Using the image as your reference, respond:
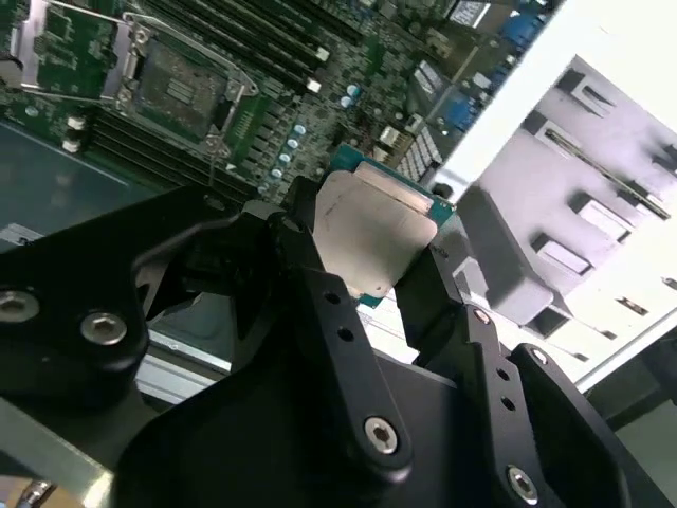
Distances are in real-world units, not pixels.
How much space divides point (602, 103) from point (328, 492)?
0.345 m

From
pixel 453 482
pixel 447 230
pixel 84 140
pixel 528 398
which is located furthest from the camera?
pixel 447 230

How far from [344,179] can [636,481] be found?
0.105 m

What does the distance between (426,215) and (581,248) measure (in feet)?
1.016

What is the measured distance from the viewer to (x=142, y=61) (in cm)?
30.1

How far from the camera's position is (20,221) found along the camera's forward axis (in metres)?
0.267

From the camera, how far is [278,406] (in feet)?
0.229

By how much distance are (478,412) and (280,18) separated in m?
0.287

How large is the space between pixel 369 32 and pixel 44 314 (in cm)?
28.8

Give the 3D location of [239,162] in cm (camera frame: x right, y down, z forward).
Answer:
(-8.0, -7.2, 34.3)

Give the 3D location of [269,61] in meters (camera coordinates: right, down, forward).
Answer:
(-0.049, -0.136, 0.301)

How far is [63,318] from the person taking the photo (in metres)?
0.061

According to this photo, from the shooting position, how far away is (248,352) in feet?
0.321

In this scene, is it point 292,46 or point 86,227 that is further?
point 292,46

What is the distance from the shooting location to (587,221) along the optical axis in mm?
371

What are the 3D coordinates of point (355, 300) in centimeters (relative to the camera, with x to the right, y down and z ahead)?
(0.7, 1.9, 16.6)

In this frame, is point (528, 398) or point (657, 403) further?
point (657, 403)

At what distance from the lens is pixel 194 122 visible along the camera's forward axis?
1.062ft

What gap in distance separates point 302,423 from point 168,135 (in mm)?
315

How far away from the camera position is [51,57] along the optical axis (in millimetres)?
305

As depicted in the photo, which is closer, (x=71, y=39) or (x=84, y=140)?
(x=71, y=39)

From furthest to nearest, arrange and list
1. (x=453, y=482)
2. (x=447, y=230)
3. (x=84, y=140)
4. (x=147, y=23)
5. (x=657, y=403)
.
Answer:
(x=657, y=403) > (x=447, y=230) > (x=84, y=140) > (x=147, y=23) > (x=453, y=482)

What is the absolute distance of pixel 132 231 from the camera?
0.279 ft
